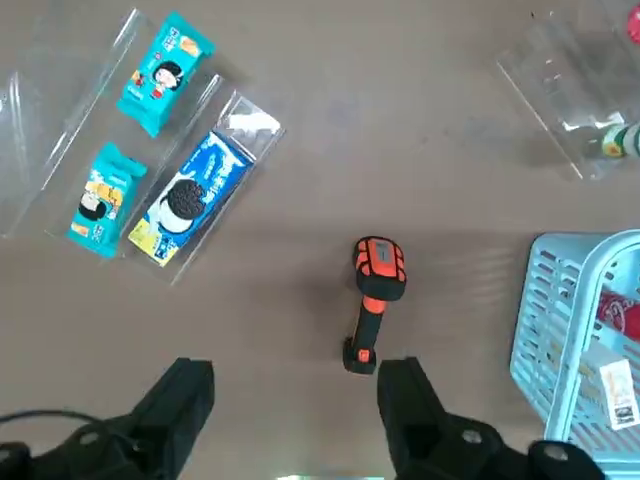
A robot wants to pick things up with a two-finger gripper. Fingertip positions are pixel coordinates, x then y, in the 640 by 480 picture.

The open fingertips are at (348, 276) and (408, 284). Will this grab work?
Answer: Yes

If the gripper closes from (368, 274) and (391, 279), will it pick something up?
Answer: No

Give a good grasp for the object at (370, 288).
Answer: [[350, 270], [410, 279]]

